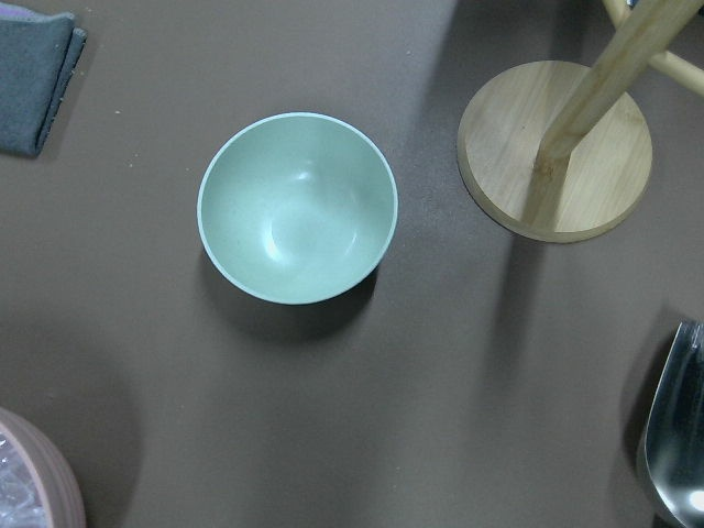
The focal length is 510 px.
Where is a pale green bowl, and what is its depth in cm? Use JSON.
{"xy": [299, 200], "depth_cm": 38.9}
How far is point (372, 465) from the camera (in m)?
0.354
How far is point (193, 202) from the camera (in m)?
0.401
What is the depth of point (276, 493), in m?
0.351
